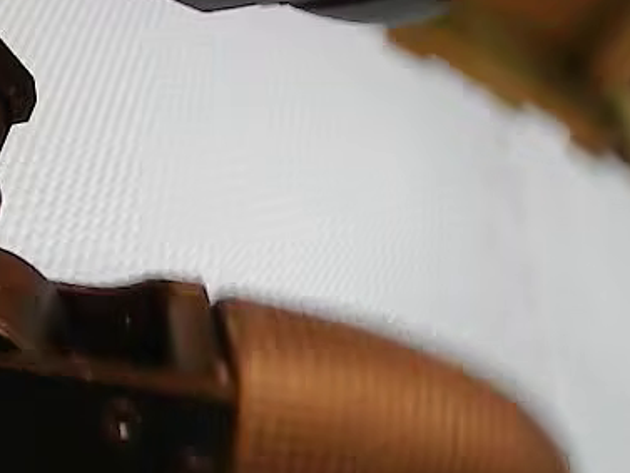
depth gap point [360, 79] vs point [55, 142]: 0.143 m
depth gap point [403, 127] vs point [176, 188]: 0.116 m
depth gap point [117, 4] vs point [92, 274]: 0.118 m
